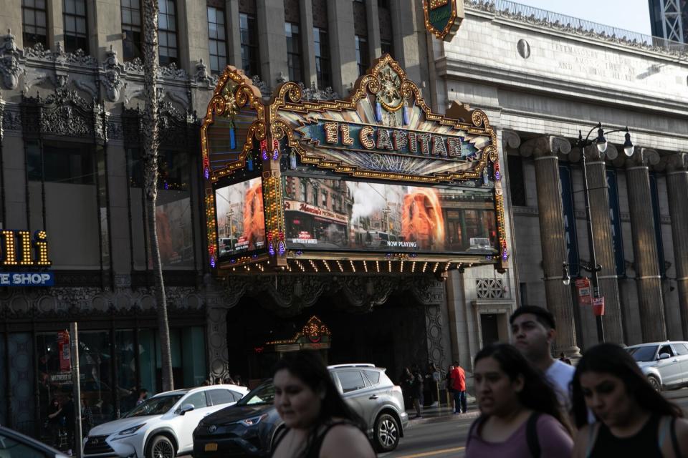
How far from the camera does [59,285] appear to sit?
108 ft

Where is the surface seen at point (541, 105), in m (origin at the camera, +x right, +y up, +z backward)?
(9.01, 5.64, -48.34)

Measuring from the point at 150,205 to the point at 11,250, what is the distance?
431 cm

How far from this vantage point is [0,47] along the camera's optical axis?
32.7 meters

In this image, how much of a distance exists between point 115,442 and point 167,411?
4.35 ft

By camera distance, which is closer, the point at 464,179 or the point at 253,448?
the point at 253,448

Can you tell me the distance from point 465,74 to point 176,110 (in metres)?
13.9

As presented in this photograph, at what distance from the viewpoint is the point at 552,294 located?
47312 mm

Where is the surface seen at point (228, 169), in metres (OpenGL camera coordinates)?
(-3.79, 1.97, -34.94)

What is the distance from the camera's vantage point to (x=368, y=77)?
37.2 metres

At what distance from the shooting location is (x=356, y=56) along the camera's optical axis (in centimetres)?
4250

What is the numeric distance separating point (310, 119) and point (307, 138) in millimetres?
725

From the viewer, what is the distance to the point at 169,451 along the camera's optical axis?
917 inches

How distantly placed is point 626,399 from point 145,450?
61.9 feet

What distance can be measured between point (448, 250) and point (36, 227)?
48.4ft

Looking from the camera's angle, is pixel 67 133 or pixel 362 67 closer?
pixel 67 133

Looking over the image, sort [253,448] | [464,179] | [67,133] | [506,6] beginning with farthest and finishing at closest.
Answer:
[506,6]
[464,179]
[67,133]
[253,448]

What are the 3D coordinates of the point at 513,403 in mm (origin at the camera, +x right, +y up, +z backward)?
(934, -962, -5844)

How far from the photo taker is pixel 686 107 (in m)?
54.9

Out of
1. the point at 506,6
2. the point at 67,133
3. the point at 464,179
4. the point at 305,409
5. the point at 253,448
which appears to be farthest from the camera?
the point at 506,6

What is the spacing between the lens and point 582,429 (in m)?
5.48

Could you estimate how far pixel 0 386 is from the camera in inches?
1222

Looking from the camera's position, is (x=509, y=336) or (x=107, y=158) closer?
(x=107, y=158)
